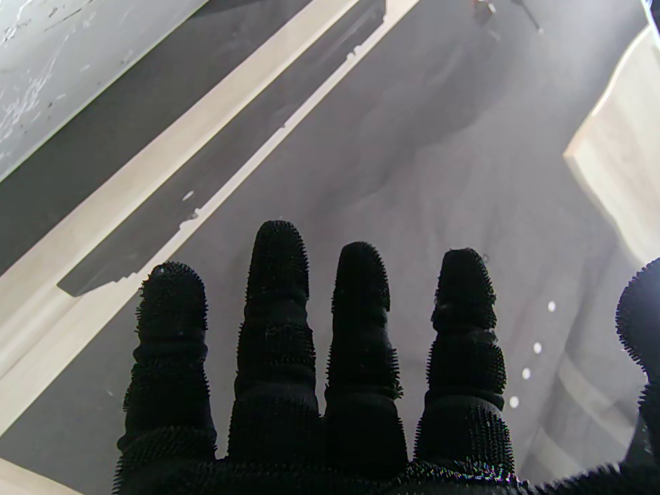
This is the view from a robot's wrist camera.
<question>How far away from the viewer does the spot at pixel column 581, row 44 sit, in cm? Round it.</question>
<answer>Roughly 77 centimetres</answer>
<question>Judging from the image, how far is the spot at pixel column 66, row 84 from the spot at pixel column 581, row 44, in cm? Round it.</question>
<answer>Roughly 92 centimetres</answer>
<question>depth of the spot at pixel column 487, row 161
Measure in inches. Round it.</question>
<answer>Roughly 26 inches</answer>
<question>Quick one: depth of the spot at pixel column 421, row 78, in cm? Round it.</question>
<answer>Roughly 60 centimetres</answer>
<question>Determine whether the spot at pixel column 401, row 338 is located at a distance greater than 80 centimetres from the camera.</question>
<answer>No</answer>
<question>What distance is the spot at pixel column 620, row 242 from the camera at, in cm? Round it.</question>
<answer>Roughly 81 centimetres</answer>
